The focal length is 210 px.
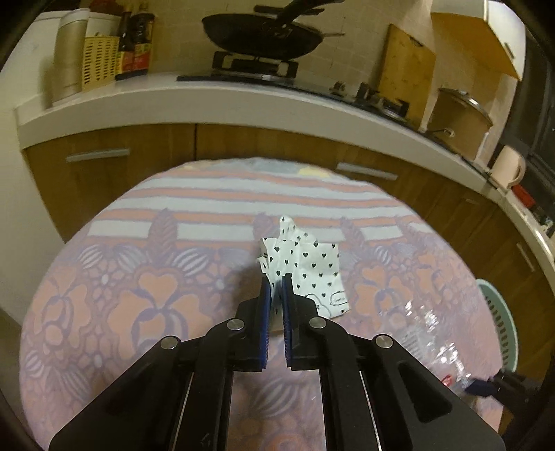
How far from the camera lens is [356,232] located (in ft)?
0.790

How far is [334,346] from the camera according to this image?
64mm

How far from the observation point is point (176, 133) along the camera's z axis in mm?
260

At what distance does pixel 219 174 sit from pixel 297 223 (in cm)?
11.7

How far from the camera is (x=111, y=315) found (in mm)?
112

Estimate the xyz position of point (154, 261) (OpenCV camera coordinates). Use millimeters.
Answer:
(-101, 26, 155)

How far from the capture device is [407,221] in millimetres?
281

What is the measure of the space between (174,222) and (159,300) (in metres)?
0.080

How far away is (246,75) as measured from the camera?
38.3 centimetres

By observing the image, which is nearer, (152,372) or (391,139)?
(152,372)

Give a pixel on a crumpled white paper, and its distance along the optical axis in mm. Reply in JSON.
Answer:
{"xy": [305, 267], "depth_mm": 148}

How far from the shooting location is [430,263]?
22.8cm

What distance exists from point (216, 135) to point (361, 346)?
0.304m

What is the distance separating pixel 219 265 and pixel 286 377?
4.00 inches

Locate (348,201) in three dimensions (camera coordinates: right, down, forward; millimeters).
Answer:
(97, -39, 280)

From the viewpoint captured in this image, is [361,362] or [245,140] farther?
[245,140]

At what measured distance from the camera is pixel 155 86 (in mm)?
215

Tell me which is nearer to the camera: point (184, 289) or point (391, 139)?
point (184, 289)
